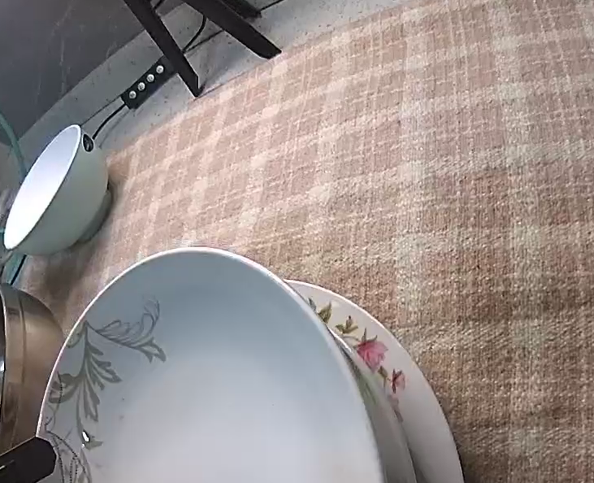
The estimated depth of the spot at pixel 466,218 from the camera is 19.9 centimetres.
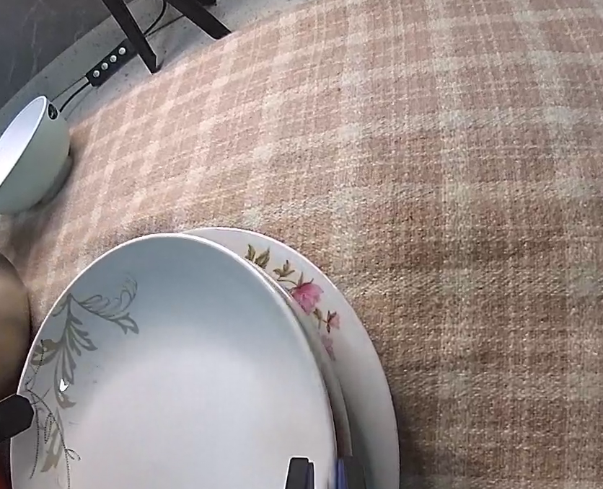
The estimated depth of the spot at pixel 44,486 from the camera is 17.4 centimetres.
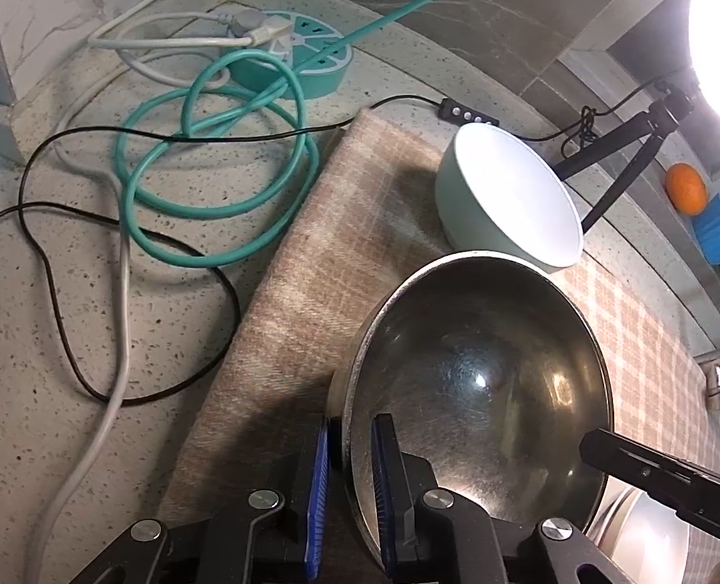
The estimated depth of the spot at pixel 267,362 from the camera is 17.8 centimetres.
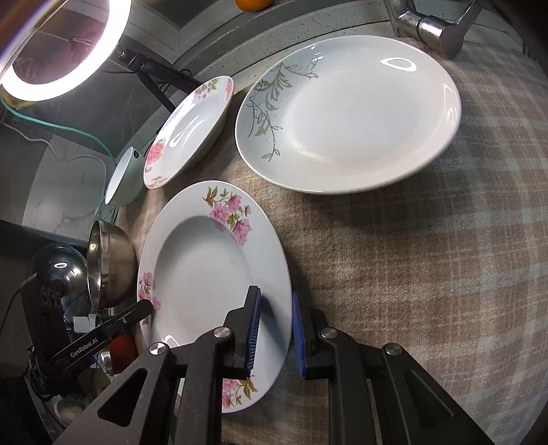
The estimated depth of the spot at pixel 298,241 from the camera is 14.6 centimetres.
